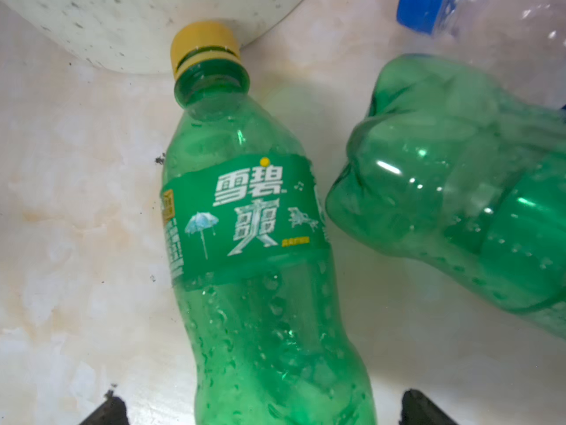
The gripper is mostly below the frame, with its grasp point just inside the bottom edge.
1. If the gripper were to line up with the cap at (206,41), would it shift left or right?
Left.
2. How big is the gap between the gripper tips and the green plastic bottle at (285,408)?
1.4 cm.
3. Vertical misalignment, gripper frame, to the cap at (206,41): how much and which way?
10.1 cm up.
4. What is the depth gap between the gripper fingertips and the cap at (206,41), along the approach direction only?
7.8 cm.
